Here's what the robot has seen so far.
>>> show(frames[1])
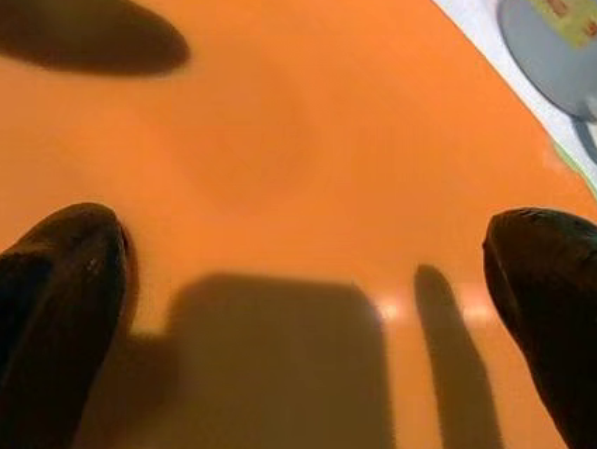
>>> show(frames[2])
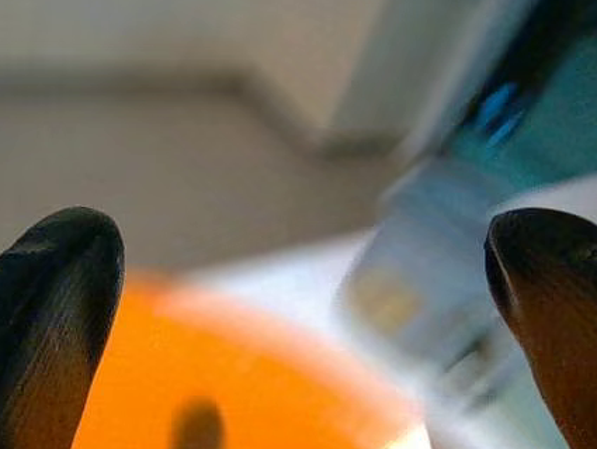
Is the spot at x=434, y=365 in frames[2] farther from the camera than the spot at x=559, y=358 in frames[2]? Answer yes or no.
Yes

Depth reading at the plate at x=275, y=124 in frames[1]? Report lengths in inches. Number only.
5.4

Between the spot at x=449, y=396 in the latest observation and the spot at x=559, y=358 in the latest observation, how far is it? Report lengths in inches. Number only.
9.4

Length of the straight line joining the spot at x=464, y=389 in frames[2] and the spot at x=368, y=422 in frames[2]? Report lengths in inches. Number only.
3.3

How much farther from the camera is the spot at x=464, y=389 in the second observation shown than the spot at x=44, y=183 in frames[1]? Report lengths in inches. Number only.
7.9

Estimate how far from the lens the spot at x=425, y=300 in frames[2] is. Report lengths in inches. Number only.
11.0

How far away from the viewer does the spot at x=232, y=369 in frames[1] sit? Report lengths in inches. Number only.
4.2

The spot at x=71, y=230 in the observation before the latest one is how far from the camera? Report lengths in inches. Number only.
3.3

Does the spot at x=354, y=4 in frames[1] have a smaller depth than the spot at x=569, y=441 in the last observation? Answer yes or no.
No

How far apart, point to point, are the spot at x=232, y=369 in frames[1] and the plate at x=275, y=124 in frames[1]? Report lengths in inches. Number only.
2.4

